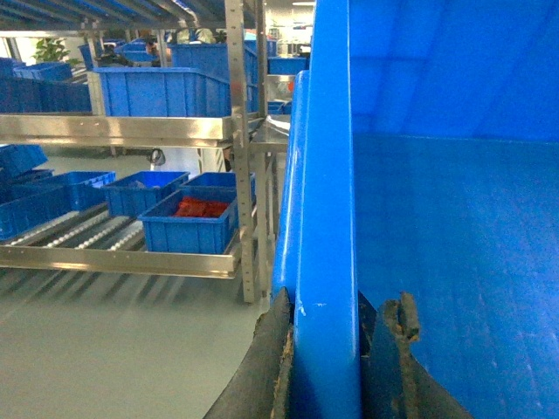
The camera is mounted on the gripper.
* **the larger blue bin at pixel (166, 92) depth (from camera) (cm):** 118.2
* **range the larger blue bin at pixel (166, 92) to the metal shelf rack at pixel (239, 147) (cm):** 31.7
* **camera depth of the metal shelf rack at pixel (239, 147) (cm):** 134.6
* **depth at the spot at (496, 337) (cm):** 23.6
